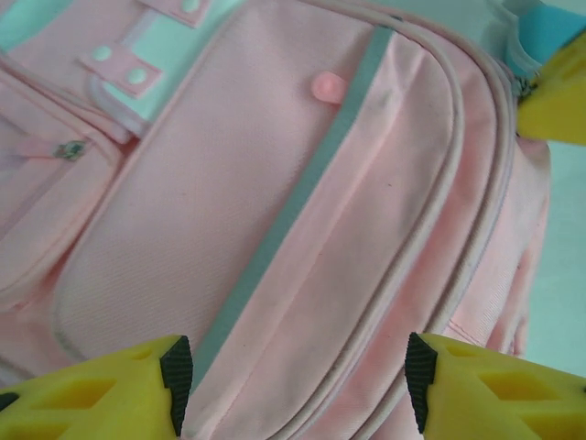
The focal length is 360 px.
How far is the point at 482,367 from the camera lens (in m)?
0.071

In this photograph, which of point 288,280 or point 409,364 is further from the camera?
point 288,280

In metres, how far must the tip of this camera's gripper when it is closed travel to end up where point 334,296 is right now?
0.065

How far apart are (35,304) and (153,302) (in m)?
0.064

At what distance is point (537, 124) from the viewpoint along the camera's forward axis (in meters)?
0.165

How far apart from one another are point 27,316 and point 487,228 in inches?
8.66

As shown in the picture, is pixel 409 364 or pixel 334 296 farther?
pixel 334 296

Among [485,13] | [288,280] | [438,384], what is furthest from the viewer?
[485,13]

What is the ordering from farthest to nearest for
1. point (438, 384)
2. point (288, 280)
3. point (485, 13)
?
point (485, 13) > point (288, 280) > point (438, 384)

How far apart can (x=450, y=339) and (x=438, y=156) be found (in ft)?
0.315

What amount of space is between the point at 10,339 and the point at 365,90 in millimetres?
207

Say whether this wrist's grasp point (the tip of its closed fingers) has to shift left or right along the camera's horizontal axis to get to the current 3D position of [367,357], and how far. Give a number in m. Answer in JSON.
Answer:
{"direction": "right", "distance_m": 0.031}

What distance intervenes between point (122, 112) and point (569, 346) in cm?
37.3

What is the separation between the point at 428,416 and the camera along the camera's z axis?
8.1 cm

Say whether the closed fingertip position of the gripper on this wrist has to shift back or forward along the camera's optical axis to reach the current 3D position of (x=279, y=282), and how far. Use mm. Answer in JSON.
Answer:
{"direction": "forward", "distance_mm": 61}

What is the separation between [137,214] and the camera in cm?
16.7

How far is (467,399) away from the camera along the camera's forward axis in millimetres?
63

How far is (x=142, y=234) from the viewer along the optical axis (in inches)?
6.49

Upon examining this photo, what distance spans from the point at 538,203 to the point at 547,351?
0.180 m

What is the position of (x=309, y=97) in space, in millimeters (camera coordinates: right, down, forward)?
(8, -59, 174)

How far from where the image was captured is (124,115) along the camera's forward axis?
18.2cm

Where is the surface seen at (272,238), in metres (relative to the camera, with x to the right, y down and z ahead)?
(-0.009, 0.008, 0.158)

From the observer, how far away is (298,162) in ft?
0.552

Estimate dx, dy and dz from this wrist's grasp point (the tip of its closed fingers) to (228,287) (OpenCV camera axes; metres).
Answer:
(-0.030, -0.005, 0.066)

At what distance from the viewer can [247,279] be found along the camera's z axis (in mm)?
155

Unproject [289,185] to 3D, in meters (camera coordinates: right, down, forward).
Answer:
(-0.002, -0.016, 0.167)

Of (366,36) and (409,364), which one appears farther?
(366,36)
